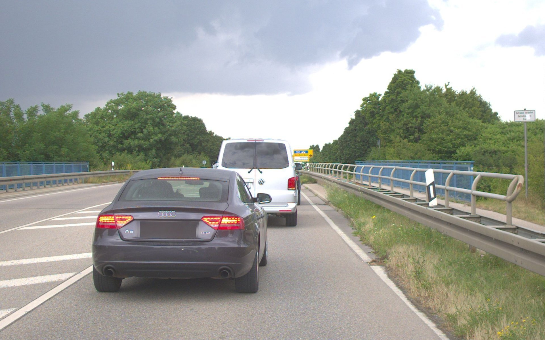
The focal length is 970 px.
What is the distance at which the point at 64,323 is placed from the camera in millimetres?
8985

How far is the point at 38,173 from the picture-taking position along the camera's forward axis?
46.2 meters

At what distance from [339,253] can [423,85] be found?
51970 mm

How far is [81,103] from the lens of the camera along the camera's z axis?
2477 inches

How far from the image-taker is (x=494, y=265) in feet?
36.1

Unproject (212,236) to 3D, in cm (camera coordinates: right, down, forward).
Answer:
(-60, 71, 999)

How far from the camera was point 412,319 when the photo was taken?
9.35 m

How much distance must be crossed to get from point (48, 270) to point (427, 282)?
17.0 feet

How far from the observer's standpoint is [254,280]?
34.5 feet

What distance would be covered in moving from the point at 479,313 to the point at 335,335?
4.26 feet

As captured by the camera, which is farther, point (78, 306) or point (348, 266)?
point (348, 266)

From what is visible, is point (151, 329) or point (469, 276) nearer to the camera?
point (151, 329)

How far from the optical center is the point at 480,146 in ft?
193

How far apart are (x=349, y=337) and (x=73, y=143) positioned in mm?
52283

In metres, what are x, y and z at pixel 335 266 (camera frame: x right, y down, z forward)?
(0.93, 1.42, 13.87)

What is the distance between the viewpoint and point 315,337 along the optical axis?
8329 mm

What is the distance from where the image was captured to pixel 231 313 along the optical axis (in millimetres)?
9660

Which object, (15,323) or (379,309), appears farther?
(379,309)

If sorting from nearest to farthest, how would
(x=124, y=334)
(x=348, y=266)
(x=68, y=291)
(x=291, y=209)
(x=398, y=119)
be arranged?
(x=124, y=334) < (x=68, y=291) < (x=348, y=266) < (x=291, y=209) < (x=398, y=119)

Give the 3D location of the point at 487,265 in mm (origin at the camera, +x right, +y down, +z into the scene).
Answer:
(2460, 1120, 11043)

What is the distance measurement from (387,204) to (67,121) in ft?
135

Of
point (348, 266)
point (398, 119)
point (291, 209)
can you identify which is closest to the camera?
point (348, 266)

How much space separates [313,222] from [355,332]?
14.6 meters
